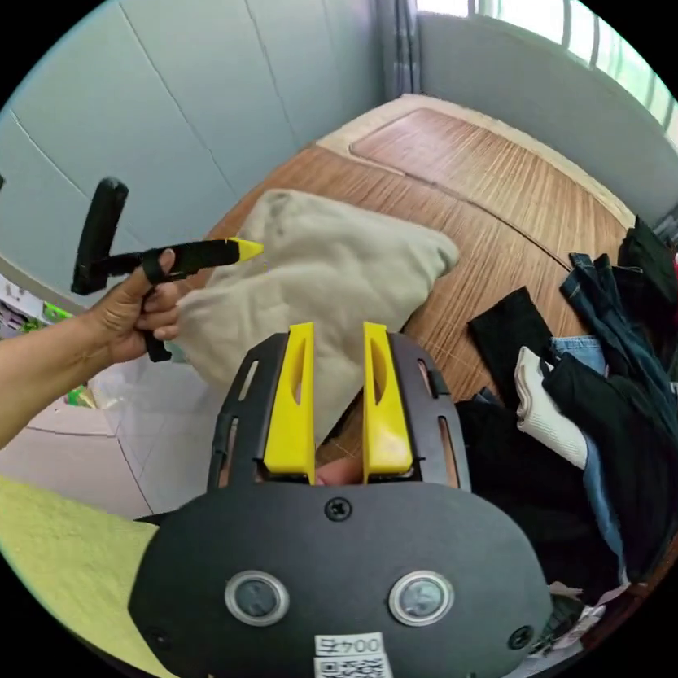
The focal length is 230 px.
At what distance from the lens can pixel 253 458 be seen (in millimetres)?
61

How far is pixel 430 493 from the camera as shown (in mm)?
46

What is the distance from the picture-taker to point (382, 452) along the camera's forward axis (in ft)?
0.21

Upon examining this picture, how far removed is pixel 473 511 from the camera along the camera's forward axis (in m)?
0.04

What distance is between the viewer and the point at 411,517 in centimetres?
4.2

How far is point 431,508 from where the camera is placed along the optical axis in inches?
1.71

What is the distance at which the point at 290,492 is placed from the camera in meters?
0.05

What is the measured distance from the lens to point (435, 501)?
0.146 feet

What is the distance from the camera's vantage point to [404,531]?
0.04 m
